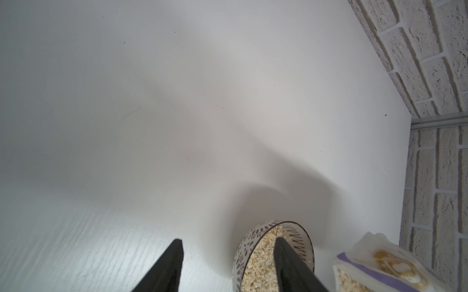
how far is the bowl at (303, 247) away from the gripper tips
Report lengths in m. 0.157
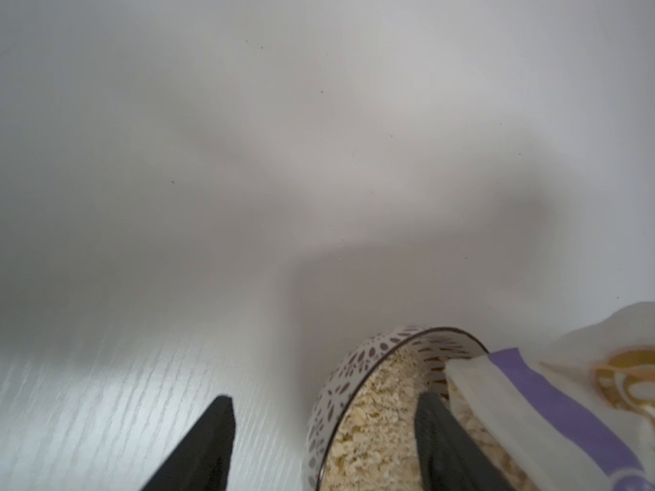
how far is the bowl at (350, 376) away from the gripper tips
Report lengths in m. 0.044
